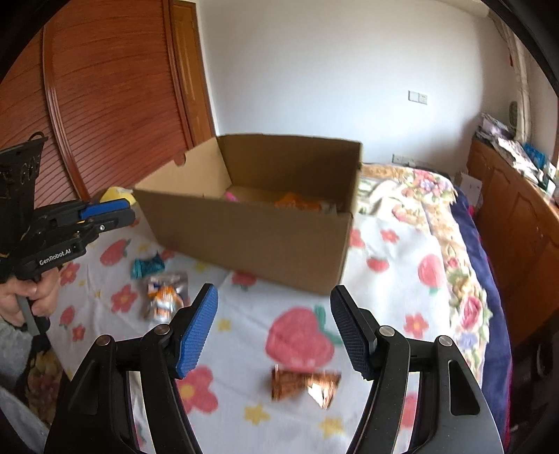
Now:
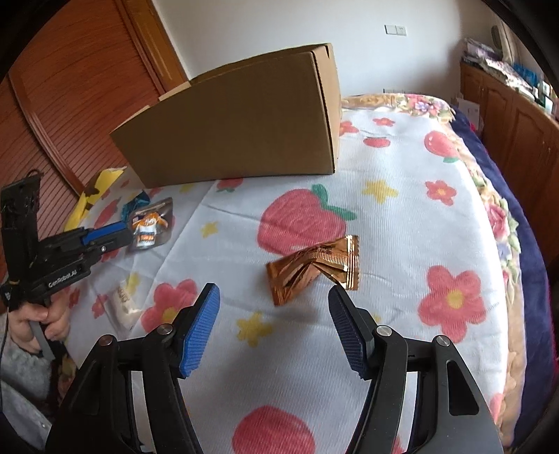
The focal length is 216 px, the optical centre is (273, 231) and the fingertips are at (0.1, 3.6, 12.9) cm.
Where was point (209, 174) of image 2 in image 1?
[224, 261]
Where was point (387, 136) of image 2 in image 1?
[388, 258]
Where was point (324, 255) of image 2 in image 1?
[315, 381]
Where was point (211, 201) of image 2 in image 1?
[226, 296]
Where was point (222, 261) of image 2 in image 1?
[233, 358]
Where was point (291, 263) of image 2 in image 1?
[291, 379]
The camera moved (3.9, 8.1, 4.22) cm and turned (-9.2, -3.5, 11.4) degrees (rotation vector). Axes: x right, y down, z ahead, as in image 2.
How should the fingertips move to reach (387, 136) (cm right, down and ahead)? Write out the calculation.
Match in image 1: (388, 258)
Lens distortion: too large to triangulate
Depth by eye ≈ 23.0 cm
Right of the camera ≈ 14.7 cm
Down from the camera ≈ -12.2 cm
From the fingertips = (right, down, depth) - fingertips = (14.7, -12.2, 23.0) - (0.1, 3.6, 12.9) = (14.6, -15.8, 10.1) cm
Between the fingers? no
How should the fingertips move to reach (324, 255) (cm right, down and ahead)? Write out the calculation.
Match in image 1: (315, 381)
Lens distortion: too large to triangulate
Depth by eye ≈ 12.7 cm
Right of the camera = (x - centre x) × depth / focal length = (324 - 273) × 12.7 / 216 = 3.0 cm
Down from the camera = (y - centre y) × depth / focal length = (255 - 231) × 12.7 / 216 = 1.4 cm
From the fingertips = (right, down, depth) - fingertips = (3.0, 1.4, 12.7) - (0.1, 3.6, 12.9) = (2.9, -2.2, -0.2) cm
Between the fingers? no
